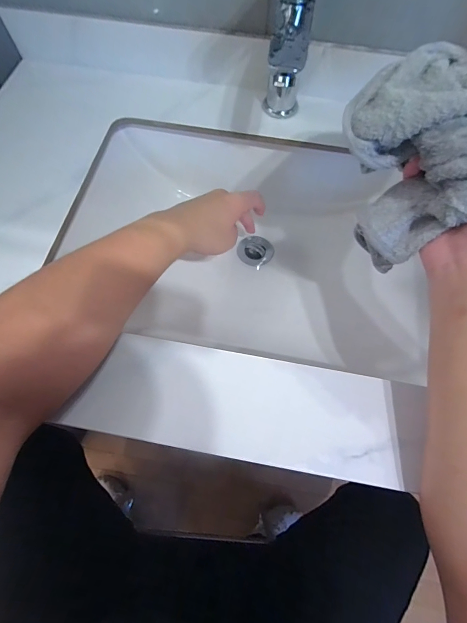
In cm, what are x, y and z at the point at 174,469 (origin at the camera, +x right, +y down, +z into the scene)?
(-17.7, 47.8, 96.6)

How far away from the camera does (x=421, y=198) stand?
0.260 metres

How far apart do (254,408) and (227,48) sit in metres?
0.454

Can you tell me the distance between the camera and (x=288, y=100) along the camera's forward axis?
43.5 centimetres

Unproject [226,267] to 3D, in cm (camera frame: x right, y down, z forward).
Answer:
(-1.1, -6.7, 49.5)

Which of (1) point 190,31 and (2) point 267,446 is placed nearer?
(2) point 267,446

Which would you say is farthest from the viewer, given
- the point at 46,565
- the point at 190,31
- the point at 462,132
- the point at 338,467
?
the point at 46,565

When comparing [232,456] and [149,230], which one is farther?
[149,230]

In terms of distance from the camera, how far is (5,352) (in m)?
0.220

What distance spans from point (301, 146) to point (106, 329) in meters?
0.350

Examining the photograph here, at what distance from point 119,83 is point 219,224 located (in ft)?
1.004

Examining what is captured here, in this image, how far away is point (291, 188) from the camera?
0.491m

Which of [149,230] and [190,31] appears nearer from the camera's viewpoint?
[149,230]

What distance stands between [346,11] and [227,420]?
49.1 centimetres

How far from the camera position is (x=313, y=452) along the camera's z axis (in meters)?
0.280

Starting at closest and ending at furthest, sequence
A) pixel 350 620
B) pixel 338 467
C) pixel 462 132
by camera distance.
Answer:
pixel 462 132, pixel 338 467, pixel 350 620

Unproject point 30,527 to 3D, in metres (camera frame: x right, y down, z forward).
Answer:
(-0.348, 0.369, 0.548)

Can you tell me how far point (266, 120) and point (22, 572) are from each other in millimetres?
770

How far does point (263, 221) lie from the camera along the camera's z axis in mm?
523

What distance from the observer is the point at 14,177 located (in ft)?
1.317

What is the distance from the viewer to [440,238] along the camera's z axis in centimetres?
25.3

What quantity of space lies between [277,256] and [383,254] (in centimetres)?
24.3

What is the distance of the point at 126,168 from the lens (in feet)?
1.542
